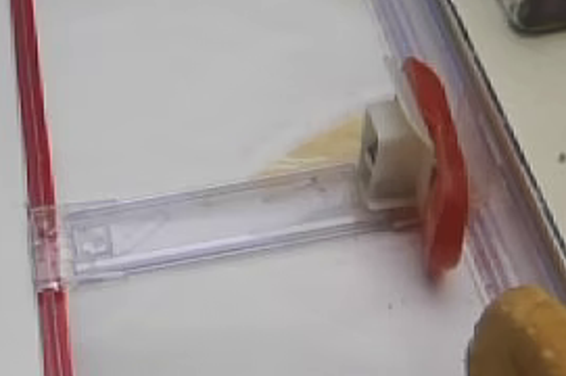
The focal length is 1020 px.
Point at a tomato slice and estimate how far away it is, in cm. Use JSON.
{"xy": [445, 205], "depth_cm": 34.3}
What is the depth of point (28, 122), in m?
0.432
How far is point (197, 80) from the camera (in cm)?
43.9
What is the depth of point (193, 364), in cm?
36.4
